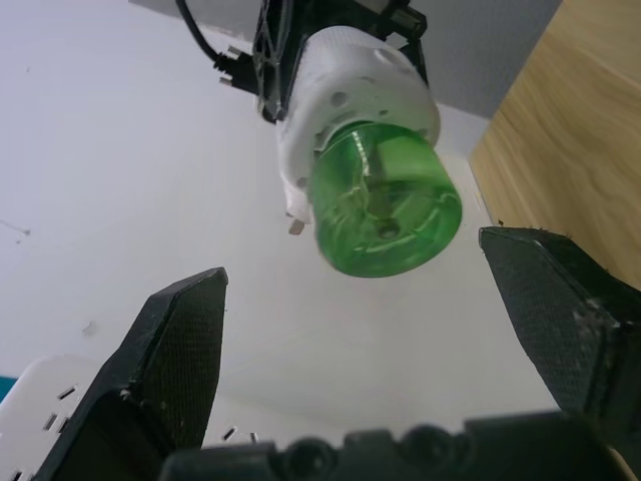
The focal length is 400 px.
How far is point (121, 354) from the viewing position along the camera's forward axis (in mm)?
66

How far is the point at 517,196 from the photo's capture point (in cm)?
49.6

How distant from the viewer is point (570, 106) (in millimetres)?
441

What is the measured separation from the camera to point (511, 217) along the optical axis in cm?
49.4

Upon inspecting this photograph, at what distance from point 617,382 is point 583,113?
0.456 metres

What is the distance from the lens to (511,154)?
1.775 feet

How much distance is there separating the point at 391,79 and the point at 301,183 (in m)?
0.047

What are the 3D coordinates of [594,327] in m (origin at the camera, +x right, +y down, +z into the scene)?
(0.044, 0.014, 0.062)

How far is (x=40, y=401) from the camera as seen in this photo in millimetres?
226

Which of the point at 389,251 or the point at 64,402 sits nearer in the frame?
the point at 389,251

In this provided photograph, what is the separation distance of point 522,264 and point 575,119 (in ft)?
1.453

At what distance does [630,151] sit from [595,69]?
12.4 cm

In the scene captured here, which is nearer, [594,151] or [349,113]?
[349,113]

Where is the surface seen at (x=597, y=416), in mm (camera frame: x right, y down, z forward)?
(46, 30, 65)

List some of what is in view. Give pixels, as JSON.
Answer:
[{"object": "green bottle", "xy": [385, 199]}]

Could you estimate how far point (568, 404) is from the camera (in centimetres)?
7.0

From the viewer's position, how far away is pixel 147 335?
69mm

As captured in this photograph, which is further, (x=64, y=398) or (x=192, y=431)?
(x=64, y=398)
